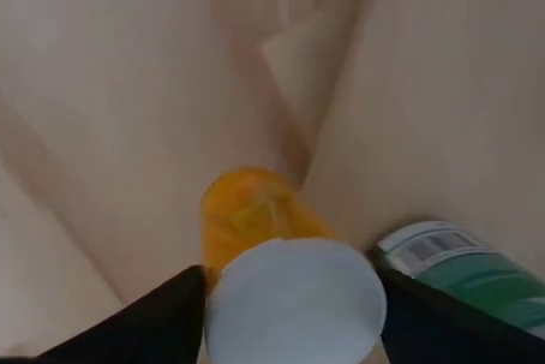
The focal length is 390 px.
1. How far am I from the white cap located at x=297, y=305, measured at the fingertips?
2.0 centimetres
